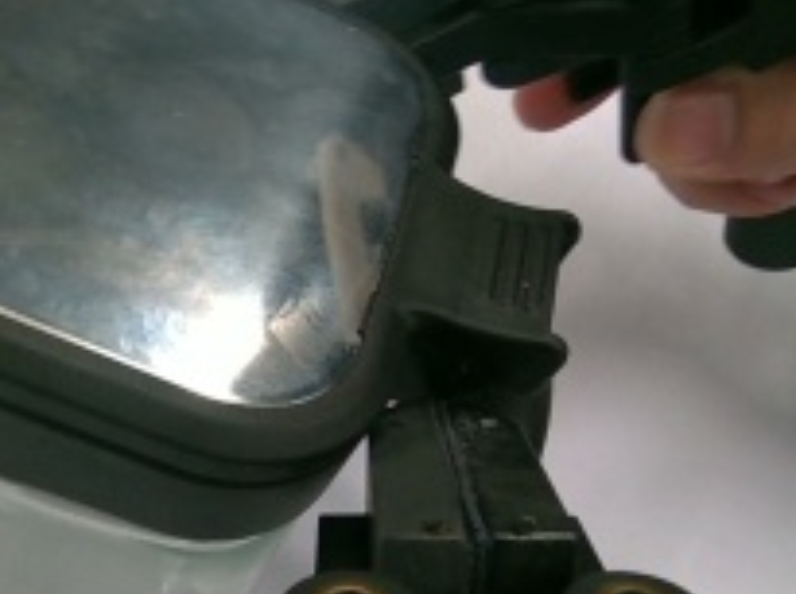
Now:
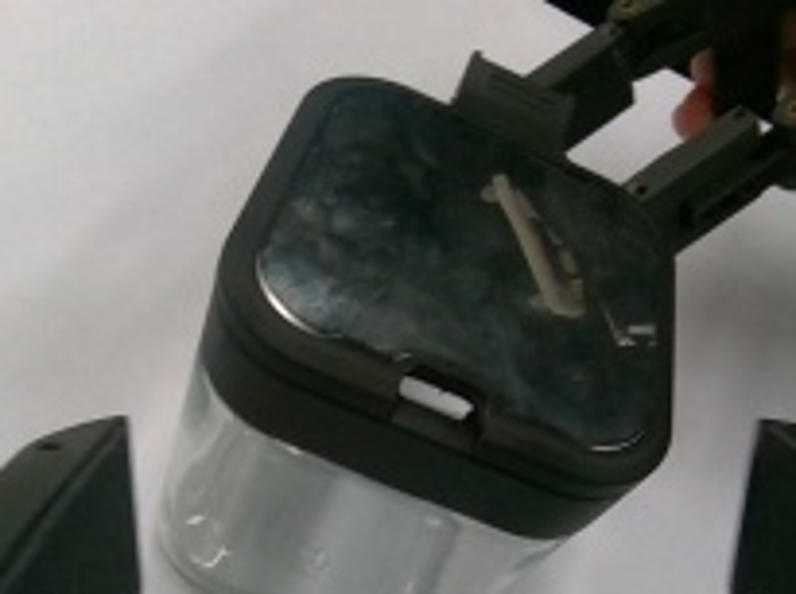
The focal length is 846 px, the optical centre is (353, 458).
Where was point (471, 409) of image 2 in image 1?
moved
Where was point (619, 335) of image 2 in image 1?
moved
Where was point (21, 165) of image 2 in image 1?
out of view
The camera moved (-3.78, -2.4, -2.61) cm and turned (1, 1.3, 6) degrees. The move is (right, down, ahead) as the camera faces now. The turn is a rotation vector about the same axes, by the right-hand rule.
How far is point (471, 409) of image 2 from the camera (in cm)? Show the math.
Same point in image 1: it moved, so can't triangulate
Depth ≈ 12.1 cm
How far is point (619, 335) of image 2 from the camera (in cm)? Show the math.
Same point in image 1: it moved, so can't triangulate
Depth ≈ 13.5 cm
